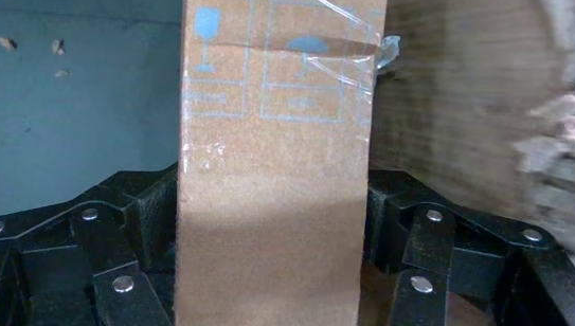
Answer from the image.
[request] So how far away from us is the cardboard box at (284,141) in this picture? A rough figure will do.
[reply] 0.12 m
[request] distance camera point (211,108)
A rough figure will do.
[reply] 0.12 m
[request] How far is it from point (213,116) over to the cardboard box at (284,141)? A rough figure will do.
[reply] 0.02 m
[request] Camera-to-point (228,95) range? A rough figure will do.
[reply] 0.12 m
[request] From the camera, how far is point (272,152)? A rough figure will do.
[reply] 0.12 m
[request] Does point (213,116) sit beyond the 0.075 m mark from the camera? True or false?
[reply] true
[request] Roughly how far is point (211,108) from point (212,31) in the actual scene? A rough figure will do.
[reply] 0.02 m
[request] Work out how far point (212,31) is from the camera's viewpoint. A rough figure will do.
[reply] 0.12 m
